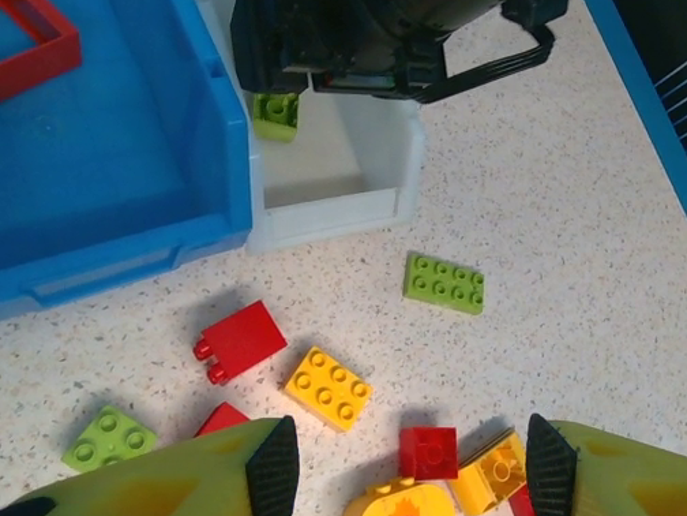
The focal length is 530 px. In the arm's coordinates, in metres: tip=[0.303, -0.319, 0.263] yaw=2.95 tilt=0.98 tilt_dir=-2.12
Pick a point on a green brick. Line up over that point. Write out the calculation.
Green brick: pixel (438, 283)
Going straight down, the gripper lands at: (210, 470)
Gap right in the image ~ 0.139 m
Gap up in the image ~ 0.132 m
Image right, in the arm's axes = (cos(yaw), sin(yaw)) = (cos(2.95), sin(2.95)) = (-0.982, 0.190)
Image up, in the arm's axes = (-sin(yaw), cos(yaw)) = (-0.190, -0.982)
Move = gap right * image right + gap up * image up = 0.139 * (-0.982, 0.190) + 0.132 * (-0.190, -0.982) = (-0.162, -0.103) m
New position = tip + move = (0.303, -0.319) + (-0.162, -0.103) = (0.141, -0.422) m
Length of the move = sqrt((-0.162)**2 + (-0.103)**2) = 0.192 m
Lined up to begin with (within 0.02 m)? 0.192 >= 0.02, so no
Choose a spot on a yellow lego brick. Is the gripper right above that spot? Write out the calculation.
Yellow lego brick: pixel (326, 388)
Going straight down, the gripper lands at: (210, 470)
Gap right in the image ~ 0.058 m
Gap up in the image ~ 0.048 m
Image right, in the arm's axes = (cos(yaw), sin(yaw)) = (cos(2.95), sin(2.95)) = (-0.982, 0.190)
Image up, in the arm's axes = (-sin(yaw), cos(yaw)) = (-0.190, -0.982)
Move = gap right * image right + gap up * image up = 0.058 * (-0.982, 0.190) + 0.048 * (-0.190, -0.982) = (-0.066, -0.036) m
New position = tip + move = (0.303, -0.319) + (-0.066, -0.036) = (0.237, -0.355) m
Length of the move = sqrt((-0.066)**2 + (-0.036)**2) = 0.075 m
Lined up (within 0.02 m)? 0.075 >= 0.02, so no
